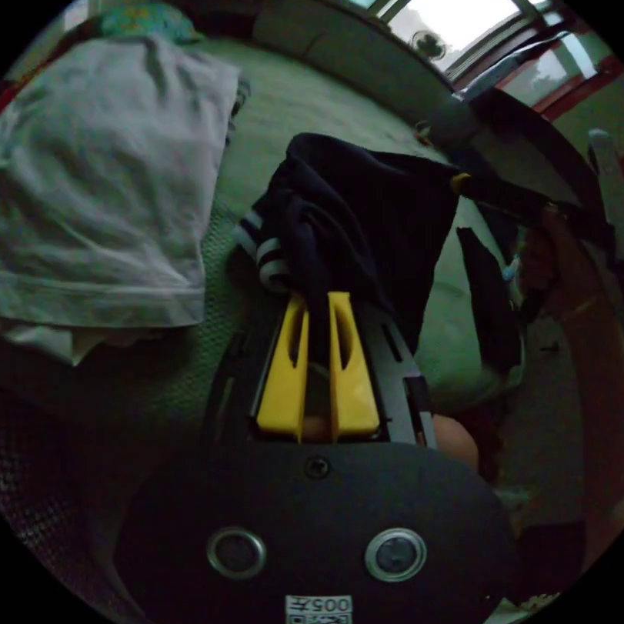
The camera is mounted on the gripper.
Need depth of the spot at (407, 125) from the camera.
Depth: 1053 mm.

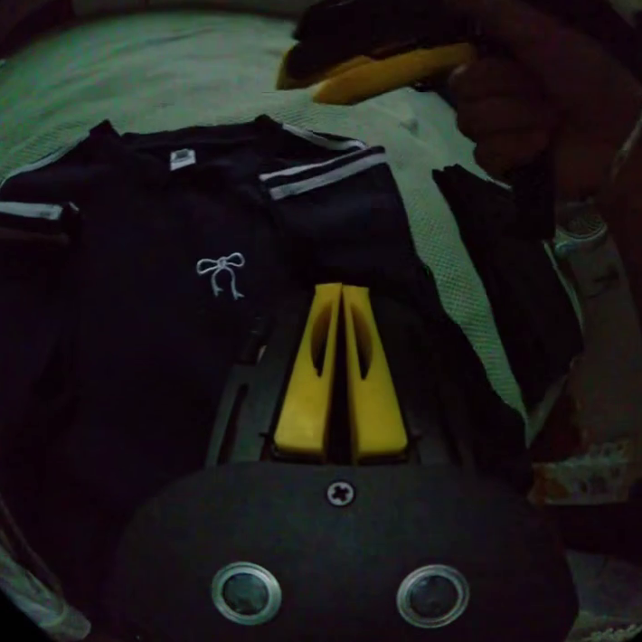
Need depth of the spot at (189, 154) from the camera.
Depth: 216 mm.

